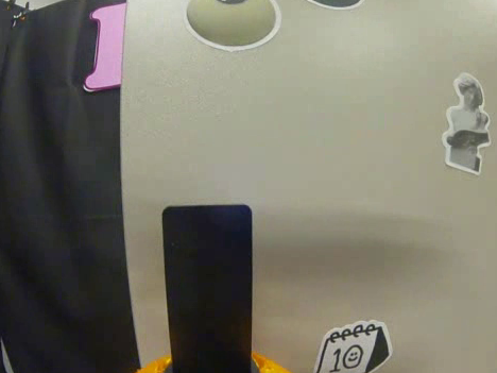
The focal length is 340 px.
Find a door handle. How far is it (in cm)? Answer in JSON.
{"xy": [206, 323], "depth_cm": 11.9}
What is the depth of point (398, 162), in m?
0.15
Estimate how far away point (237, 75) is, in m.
0.15
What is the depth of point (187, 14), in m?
0.14
